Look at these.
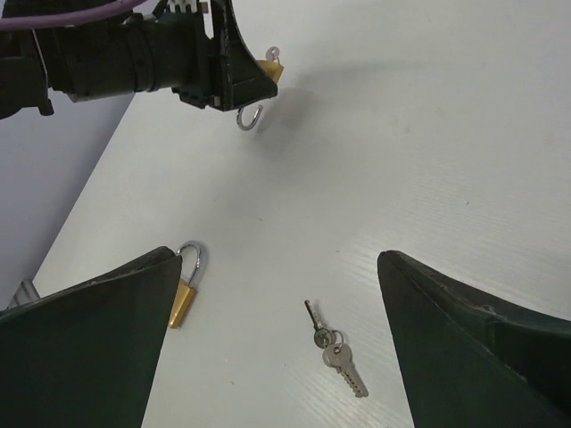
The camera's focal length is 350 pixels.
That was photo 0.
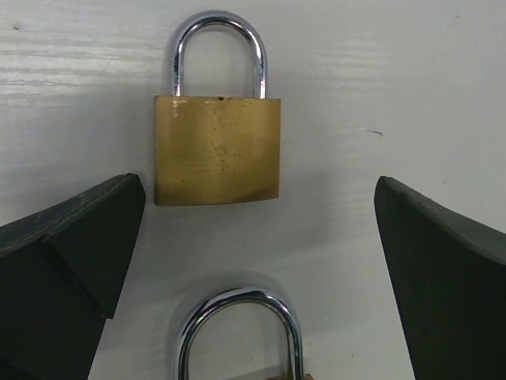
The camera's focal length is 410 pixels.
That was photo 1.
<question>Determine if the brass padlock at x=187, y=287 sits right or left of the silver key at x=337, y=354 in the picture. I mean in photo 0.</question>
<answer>left</answer>
